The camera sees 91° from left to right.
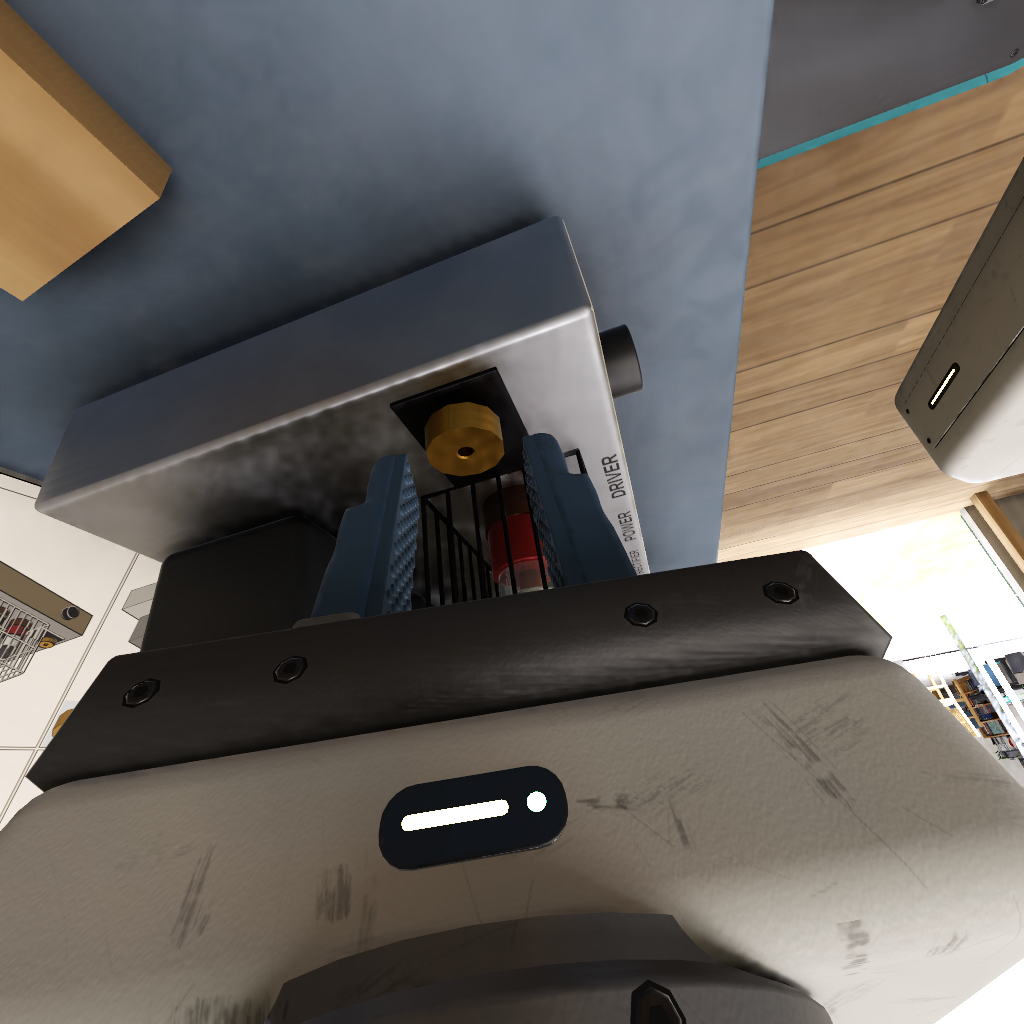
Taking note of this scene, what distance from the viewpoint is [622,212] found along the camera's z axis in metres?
0.19

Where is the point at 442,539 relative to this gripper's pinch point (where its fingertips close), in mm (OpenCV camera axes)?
(-23, 28, 101)

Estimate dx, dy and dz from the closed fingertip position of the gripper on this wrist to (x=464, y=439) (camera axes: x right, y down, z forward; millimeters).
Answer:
(-2, -11, 7)

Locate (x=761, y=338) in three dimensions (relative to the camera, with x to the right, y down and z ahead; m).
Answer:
(0.642, -0.446, 1.283)

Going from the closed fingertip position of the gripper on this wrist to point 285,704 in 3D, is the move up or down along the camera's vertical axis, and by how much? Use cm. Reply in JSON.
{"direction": "down", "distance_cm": 3.9}

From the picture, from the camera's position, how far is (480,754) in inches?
2.20

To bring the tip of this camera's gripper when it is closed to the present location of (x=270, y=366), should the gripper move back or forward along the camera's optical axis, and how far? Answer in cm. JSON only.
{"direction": "forward", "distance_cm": 2.8}

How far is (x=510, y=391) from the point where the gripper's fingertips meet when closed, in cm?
3.6

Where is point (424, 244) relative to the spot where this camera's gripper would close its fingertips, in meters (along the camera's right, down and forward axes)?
(-0.020, -0.091, 0.031)

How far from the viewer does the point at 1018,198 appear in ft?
0.94

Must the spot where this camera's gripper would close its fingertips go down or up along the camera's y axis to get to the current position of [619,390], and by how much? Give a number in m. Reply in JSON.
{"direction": "up", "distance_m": 0.037}

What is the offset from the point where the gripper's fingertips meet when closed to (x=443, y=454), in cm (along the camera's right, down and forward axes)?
(-1.0, -0.7, 1.3)

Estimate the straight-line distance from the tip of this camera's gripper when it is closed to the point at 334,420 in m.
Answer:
0.06

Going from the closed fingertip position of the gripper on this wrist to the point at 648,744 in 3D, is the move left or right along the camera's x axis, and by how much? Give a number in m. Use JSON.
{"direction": "right", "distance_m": 0.029}

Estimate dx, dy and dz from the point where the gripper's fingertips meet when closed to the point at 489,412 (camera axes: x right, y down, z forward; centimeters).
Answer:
(0.6, -2.1, 1.1)

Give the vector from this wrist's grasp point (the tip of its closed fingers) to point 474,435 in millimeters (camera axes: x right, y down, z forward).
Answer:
(1, -13, 6)

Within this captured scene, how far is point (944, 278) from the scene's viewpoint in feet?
3.93

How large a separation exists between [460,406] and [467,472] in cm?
2.7

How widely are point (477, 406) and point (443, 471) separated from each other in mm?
28

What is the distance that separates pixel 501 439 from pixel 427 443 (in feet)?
0.08
